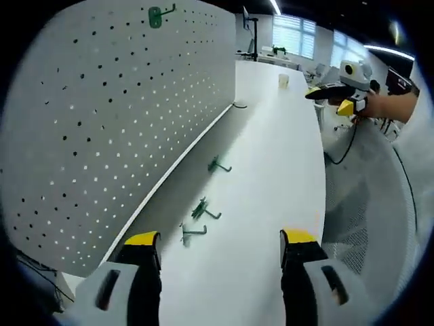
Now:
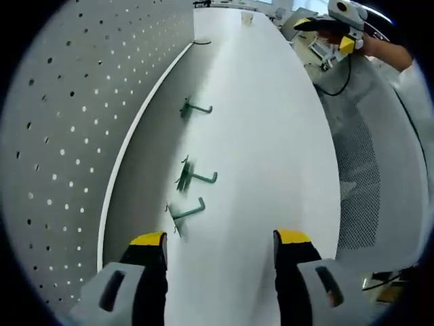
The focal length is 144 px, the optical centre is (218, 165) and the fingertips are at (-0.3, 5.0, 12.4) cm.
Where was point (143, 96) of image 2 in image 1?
[179, 153]
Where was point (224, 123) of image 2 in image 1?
[240, 179]
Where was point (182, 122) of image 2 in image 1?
[208, 174]
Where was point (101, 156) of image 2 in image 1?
[138, 187]
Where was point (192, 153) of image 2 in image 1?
[209, 196]
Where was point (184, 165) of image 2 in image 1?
[200, 202]
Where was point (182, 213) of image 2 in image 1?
[190, 231]
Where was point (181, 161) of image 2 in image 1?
[199, 199]
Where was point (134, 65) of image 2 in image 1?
[175, 124]
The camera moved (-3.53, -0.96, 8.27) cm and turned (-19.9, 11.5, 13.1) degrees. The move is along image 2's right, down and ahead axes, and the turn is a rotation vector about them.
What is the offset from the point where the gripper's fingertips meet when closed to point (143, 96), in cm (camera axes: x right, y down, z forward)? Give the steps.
Match in image 1: (179, 153)
Lens distortion: noticeable, but triangulation still works here
Corrected for the turn = (179, 153) rotated by (19.9, -11.5, -13.1) degrees = (132, 111)
Shift in y = 111 - 96 = 15 px
Pixels from centre = 111 - 165 = -54 px
Depth = (focal length × move down - pixels from centre × move ahead) / shift = (144 × (-0.96) - (-54) × 8.27) / 15 = (-138.24 - (-446.58)) / 15 = 308.34 / 15 = 20.6 cm
Right of the camera ≈ -13.3 cm
Down from the camera ≈ -12.2 cm
From the fingertips = (right, down, depth) - fingertips = (-13.3, -12.2, 20.6) - (-0.3, 5.0, 12.4) = (-13.0, -17.2, 8.2) cm
Between the fingers? no
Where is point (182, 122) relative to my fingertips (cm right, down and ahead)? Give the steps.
Match in image 1: (208, 174)
Lens distortion: small
Corrected for the turn = (208, 174) rotated by (19.9, -11.5, -13.1) degrees = (174, 128)
Shift in x = 174 - 182 = -8 px, too small to triangulate
Estimated depth ≈ 20.6 cm
Right of the camera ≈ -5.5 cm
Down from the camera ≈ -6.5 cm
From the fingertips = (right, down, depth) - fingertips = (-5.5, -6.5, 20.6) - (-0.3, 5.0, 12.4) = (-5.2, -11.5, 8.2) cm
Between the fingers? no
